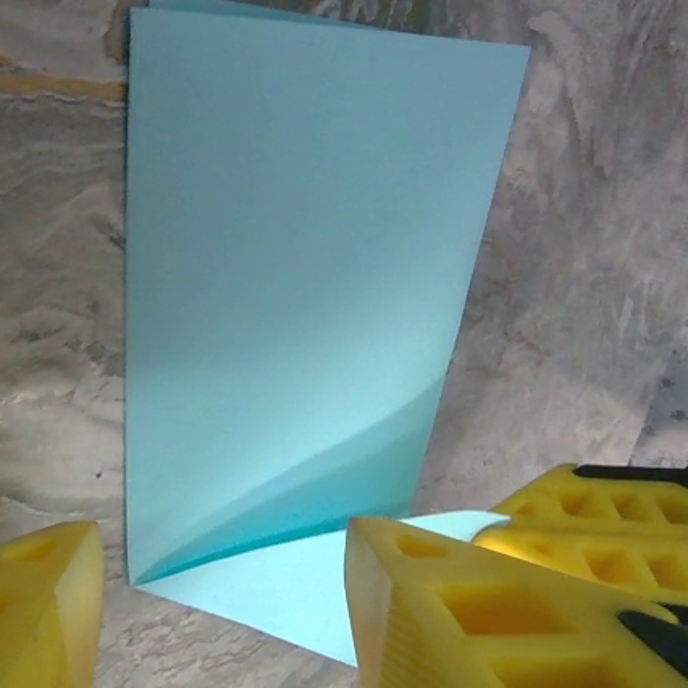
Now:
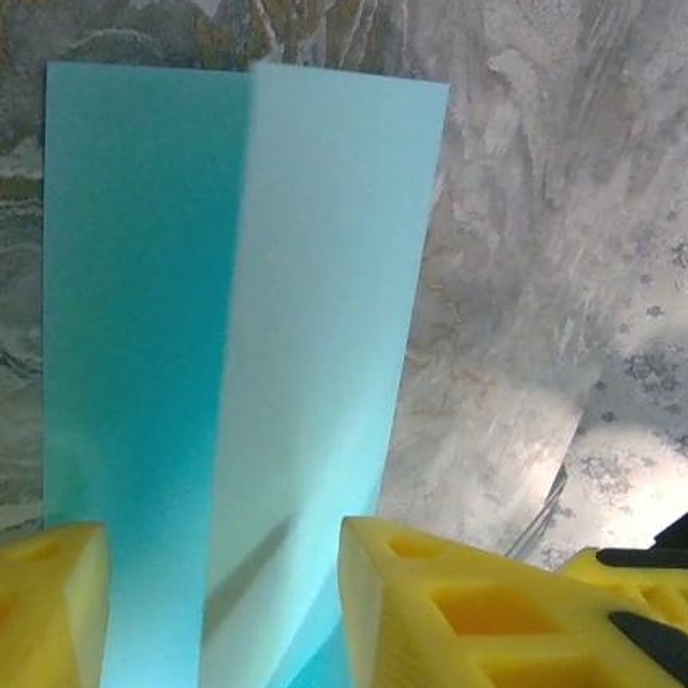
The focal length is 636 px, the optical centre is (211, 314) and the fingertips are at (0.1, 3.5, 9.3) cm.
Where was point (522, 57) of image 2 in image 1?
[563, 19]
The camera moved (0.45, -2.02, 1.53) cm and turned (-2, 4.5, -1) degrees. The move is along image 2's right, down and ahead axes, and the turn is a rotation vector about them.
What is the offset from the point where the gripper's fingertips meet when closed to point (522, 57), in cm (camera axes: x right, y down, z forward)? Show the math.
Same point in image 1: (563, 19)
Lens distortion: small
Corrected for the turn = (563, 19) rotated by (2, -4.5, 1) degrees = (511, 10)
Shift in y = 10 - 57 = -47 px
Pixels from centre = 10 - 314 = -304 px
Depth = (focal length * move down - pixels from centre * move ahead) / shift = (636 * (-2.02) - (-304) * 1.53) / (-47) = (-1284.72 - (-465.12)) / (-47) = -819.6 / (-47) = 17.4 cm
Right of the camera ~ 8.6 cm
Down from the camera ~ -7.1 cm
Offset = (right, down, depth) - fingertips = (8.6, -7.1, 17.4) - (0.1, 3.5, 9.3) = (8.5, -10.6, 8.1) cm
Between the fingers? no
